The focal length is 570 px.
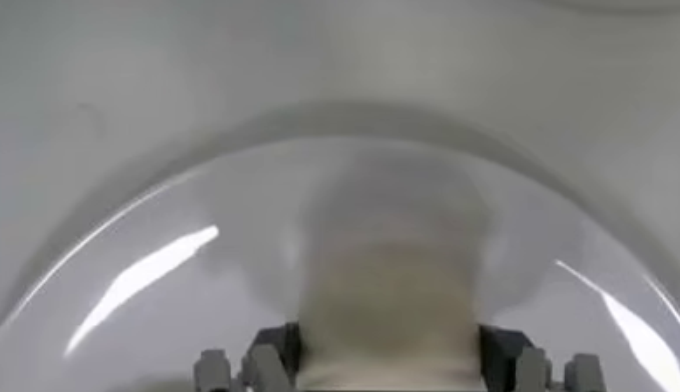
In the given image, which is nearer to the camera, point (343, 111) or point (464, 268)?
point (464, 268)

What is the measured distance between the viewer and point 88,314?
0.230 metres

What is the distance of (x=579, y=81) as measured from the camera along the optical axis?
261 millimetres

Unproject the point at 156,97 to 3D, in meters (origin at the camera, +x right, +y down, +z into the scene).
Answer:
(-0.083, -0.045, 0.262)

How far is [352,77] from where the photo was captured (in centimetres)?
26.3

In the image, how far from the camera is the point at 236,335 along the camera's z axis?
0.782 ft

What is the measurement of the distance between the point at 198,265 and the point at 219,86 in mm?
82

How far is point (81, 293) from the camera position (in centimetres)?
22.8

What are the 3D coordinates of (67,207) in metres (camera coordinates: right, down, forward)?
(-0.119, 0.005, 0.255)

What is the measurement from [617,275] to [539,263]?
0.102ft

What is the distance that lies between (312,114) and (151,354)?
12.3cm

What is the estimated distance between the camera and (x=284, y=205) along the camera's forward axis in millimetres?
233

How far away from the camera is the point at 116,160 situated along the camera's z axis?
0.258 m

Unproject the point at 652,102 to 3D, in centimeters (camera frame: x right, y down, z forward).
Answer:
(14.5, -4.3, 25.9)

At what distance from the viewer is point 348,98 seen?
261 mm

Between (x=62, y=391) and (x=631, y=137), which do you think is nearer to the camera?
(x=62, y=391)

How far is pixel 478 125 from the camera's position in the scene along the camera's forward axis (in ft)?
0.848

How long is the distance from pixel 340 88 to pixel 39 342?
0.162 metres

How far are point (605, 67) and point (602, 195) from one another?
6.0 centimetres

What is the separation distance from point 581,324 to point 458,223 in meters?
0.066

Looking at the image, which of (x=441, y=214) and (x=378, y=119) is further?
(x=378, y=119)
